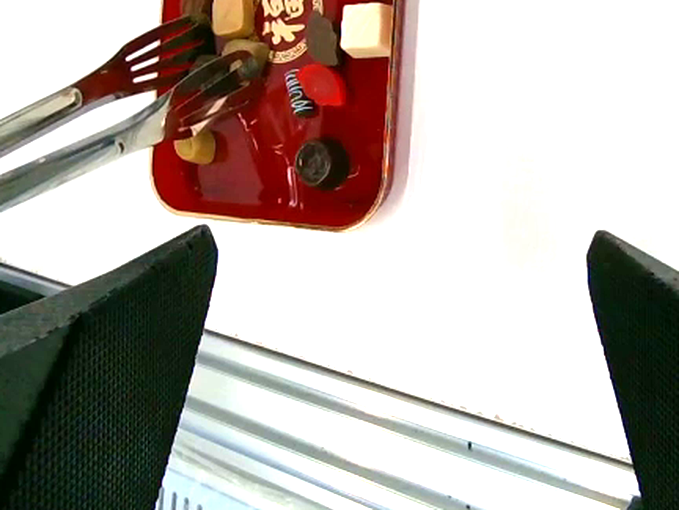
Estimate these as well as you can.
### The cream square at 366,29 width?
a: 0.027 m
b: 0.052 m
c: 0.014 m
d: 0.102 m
a

